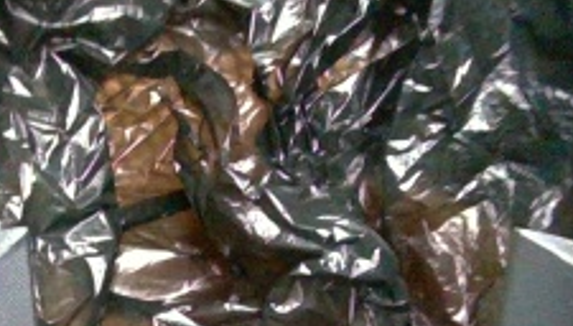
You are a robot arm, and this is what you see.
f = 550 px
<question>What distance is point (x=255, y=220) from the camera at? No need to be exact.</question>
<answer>20 centimetres.</answer>
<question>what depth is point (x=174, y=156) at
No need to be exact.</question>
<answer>25 centimetres.</answer>
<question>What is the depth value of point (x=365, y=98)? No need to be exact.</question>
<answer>26 centimetres.</answer>
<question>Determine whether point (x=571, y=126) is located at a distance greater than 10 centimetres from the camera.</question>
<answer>Yes.</answer>
